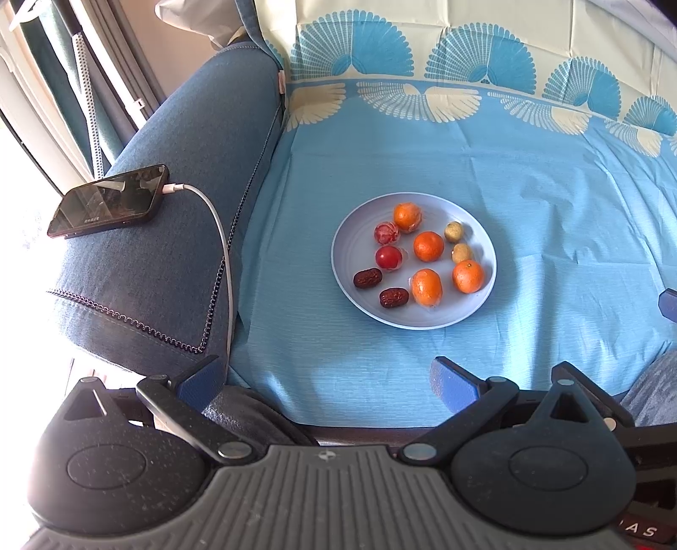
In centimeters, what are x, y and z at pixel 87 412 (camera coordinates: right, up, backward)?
(-7.7, -4.1, -7.2)

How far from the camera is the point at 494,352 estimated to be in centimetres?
31.0

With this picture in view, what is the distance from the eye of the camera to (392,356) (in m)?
0.33

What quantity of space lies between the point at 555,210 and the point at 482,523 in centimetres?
50.6

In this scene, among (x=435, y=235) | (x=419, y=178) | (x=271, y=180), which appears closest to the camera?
(x=435, y=235)

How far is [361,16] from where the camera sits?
0.47 meters

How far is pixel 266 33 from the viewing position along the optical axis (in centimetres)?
51.7

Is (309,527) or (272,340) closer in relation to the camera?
(309,527)

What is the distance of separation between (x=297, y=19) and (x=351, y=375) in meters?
0.67

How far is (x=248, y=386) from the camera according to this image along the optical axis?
332 millimetres

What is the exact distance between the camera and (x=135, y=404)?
0.271 feet

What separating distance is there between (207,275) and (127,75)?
82.8 centimetres

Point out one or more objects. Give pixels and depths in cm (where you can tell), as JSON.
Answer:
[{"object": "phone", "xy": [108, 201], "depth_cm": 27.2}, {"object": "white charging cable", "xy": [228, 266]}, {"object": "pale blue plate", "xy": [351, 279], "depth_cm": 36.7}, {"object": "blue sofa armrest", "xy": [169, 212], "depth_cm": 28.9}]

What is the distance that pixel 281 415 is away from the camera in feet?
1.02

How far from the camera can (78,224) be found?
25.9 centimetres

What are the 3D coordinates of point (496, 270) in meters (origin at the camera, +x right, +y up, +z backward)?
(0.211, 0.016, -0.359)

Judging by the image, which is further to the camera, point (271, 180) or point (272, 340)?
point (271, 180)

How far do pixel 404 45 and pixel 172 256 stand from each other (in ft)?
2.03
